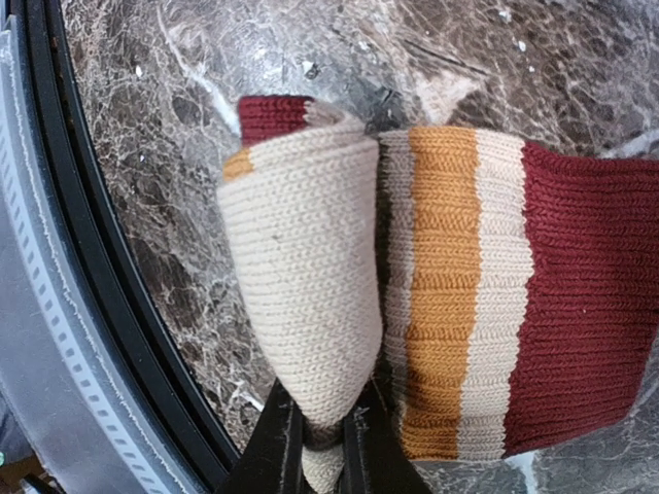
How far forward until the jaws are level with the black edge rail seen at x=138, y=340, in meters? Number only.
0.043
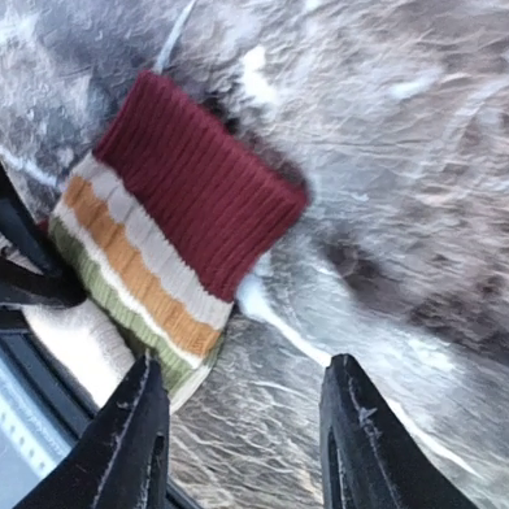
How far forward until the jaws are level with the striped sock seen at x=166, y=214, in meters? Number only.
0.070
